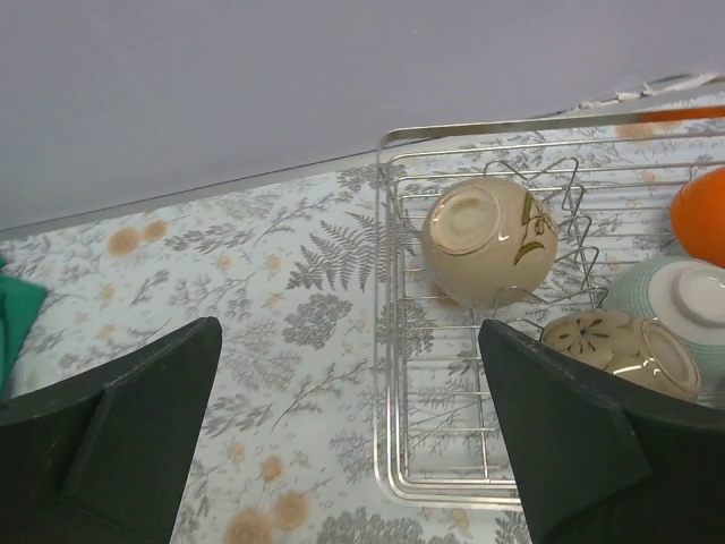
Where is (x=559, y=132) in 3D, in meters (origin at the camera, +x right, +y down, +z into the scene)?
(0.241, -0.169, 0.517)

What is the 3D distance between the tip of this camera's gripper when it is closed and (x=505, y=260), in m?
0.225

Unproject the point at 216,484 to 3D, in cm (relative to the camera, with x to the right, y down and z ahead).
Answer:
(-12.3, 18.7, 39.7)

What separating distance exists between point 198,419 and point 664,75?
0.648m

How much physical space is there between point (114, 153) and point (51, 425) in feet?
1.715

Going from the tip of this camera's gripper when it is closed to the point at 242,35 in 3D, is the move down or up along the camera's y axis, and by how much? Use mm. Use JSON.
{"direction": "up", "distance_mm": 241}

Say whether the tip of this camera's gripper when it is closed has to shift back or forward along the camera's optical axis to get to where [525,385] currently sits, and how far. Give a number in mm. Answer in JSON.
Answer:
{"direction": "back", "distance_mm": 37}

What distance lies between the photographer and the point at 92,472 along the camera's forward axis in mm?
78

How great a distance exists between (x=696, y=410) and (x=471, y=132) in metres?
0.363

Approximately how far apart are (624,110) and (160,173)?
1.860ft

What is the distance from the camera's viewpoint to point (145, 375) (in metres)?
0.098

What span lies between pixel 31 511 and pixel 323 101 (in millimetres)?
480

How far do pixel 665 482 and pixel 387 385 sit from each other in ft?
1.163

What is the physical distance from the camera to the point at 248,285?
0.482 meters

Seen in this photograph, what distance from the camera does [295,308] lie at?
18.20 inches

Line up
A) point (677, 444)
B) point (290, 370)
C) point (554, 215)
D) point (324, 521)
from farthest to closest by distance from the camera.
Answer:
point (554, 215) → point (290, 370) → point (324, 521) → point (677, 444)

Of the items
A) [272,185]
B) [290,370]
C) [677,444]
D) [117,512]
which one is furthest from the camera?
[272,185]

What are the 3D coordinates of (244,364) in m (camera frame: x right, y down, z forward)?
(-0.109, 0.088, 0.443)

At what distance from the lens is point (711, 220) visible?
0.378 metres

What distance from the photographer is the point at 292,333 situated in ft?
1.479

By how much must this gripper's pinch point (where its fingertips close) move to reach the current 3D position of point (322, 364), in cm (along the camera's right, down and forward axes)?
(-2.9, 6.8, 28.3)

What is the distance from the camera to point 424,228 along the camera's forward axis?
1.263ft

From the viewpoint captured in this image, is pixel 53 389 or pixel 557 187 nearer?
pixel 53 389

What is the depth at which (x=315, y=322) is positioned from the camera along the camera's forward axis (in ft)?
1.485

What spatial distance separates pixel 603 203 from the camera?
18.44 inches

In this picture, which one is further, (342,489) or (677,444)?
(342,489)

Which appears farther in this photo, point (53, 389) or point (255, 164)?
point (255, 164)
